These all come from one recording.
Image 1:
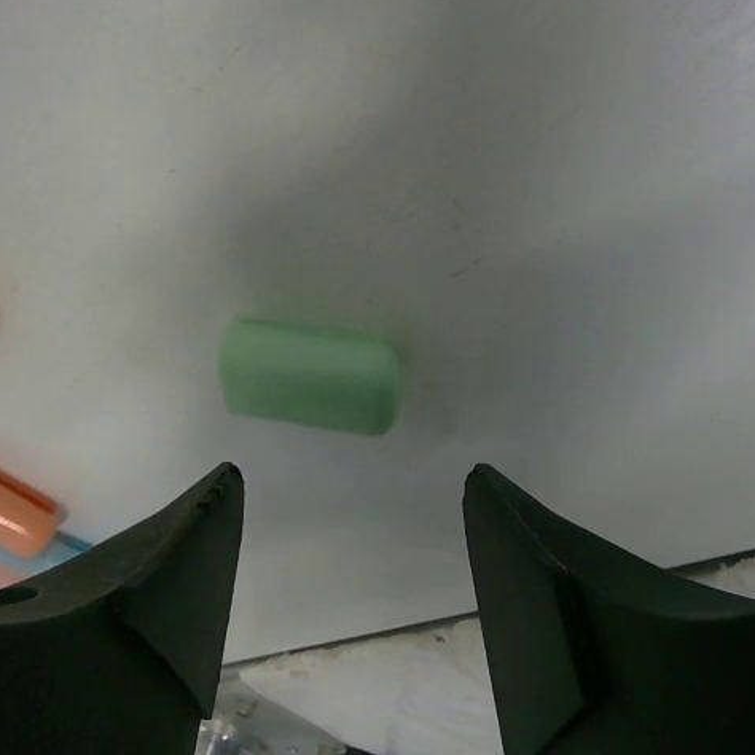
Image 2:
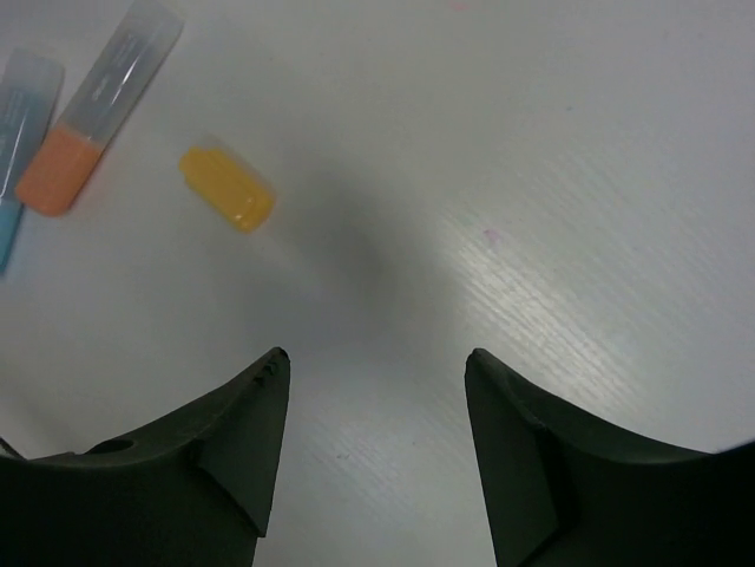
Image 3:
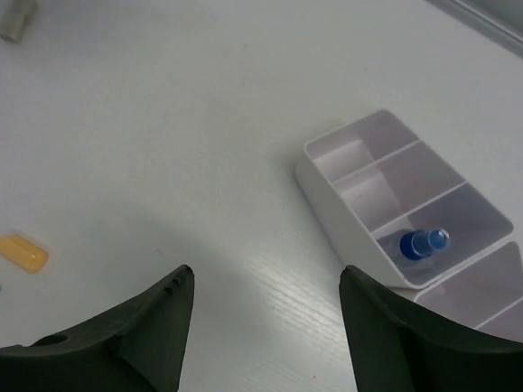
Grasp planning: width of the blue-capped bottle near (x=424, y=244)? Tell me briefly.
Maybe 21 millimetres.
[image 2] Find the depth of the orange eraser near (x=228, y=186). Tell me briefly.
217 millimetres.
